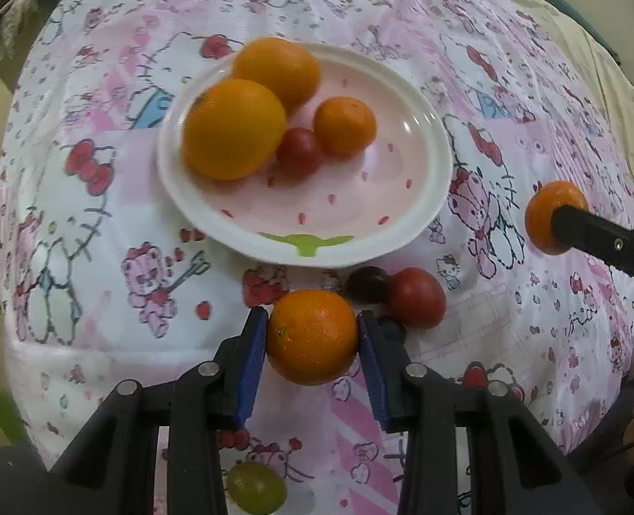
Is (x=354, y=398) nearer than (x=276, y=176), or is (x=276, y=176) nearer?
(x=354, y=398)

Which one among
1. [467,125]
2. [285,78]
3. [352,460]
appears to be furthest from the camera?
[467,125]

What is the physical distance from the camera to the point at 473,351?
158mm

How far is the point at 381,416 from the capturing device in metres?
0.070

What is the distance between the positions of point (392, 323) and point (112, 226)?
0.563 feet

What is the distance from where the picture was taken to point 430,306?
0.146m

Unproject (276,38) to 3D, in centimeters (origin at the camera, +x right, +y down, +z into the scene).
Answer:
(-2.8, -15.5, 15.2)

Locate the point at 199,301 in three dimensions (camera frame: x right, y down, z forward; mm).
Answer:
(-63, 24, 141)

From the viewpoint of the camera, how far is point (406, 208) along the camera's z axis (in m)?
0.166

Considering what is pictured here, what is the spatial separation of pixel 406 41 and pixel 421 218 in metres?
0.241

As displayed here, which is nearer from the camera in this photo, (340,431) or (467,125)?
(340,431)

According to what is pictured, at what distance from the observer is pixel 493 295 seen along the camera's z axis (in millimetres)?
173

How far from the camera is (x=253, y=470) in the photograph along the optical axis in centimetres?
10.8

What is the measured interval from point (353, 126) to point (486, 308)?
154mm

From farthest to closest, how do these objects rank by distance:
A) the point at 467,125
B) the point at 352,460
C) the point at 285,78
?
the point at 467,125 > the point at 285,78 > the point at 352,460

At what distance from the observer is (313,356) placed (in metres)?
0.102

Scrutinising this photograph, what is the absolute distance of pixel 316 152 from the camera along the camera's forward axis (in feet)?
0.536

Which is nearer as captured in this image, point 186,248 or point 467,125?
point 186,248

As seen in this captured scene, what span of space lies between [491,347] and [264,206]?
17.8cm

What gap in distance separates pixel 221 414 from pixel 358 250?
0.345 feet

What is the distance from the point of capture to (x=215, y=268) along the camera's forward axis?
0.485 ft

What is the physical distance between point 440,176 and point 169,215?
0.174 metres

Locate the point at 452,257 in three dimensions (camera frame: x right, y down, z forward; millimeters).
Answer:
(93, 1, 176)
